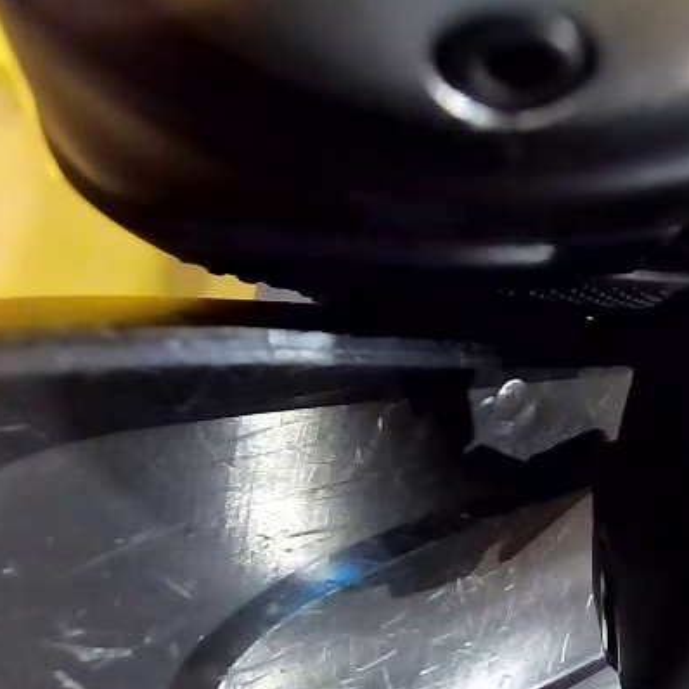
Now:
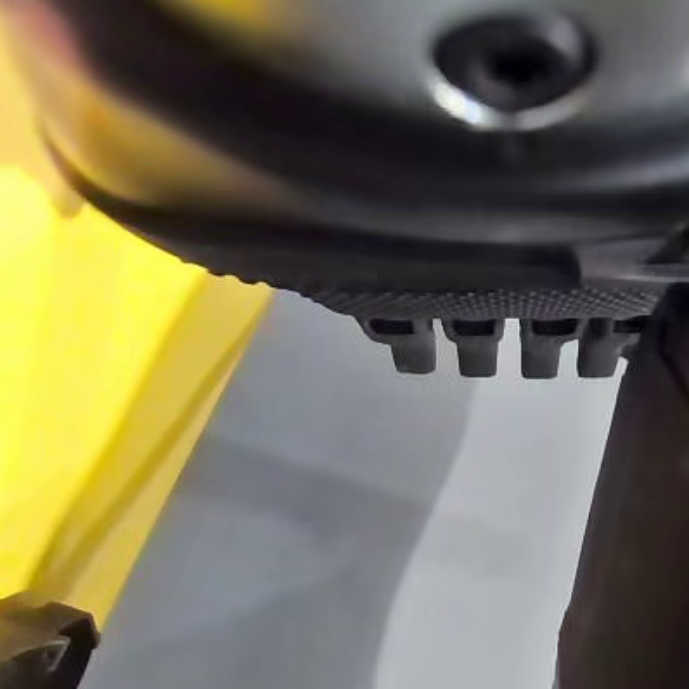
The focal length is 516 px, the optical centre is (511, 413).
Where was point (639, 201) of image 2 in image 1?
on the gripper
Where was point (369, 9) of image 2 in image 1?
moved
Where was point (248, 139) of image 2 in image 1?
on the gripper
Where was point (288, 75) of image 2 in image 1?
on the gripper
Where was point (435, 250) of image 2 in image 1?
on the gripper
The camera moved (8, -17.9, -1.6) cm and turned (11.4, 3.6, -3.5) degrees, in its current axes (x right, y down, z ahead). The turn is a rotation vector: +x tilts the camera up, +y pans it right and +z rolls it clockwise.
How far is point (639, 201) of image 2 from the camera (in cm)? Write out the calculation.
Match in image 1: it moves with the camera, so can't triangulate
Estimated depth ≈ 4.5 cm
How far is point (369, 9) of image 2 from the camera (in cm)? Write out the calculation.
Match in image 1: it moved, so can't triangulate
Estimated depth ≈ 3.7 cm
